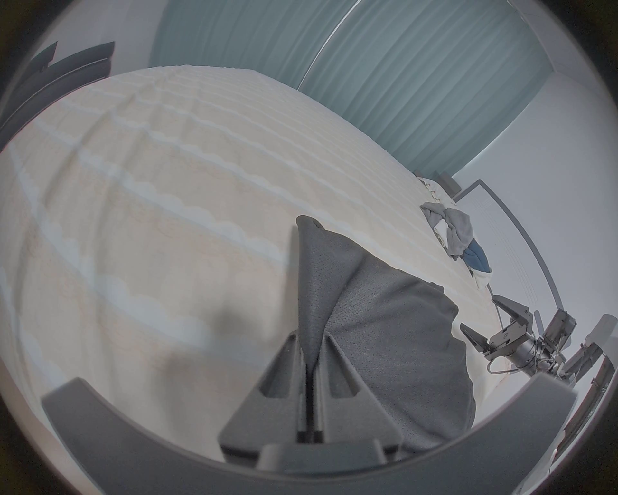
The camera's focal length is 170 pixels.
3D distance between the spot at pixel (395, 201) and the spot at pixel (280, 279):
15.7 inches.
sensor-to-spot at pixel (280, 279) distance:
4.9 inches.
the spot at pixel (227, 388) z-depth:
2.8 inches.
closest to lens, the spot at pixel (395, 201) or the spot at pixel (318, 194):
The spot at pixel (318, 194).
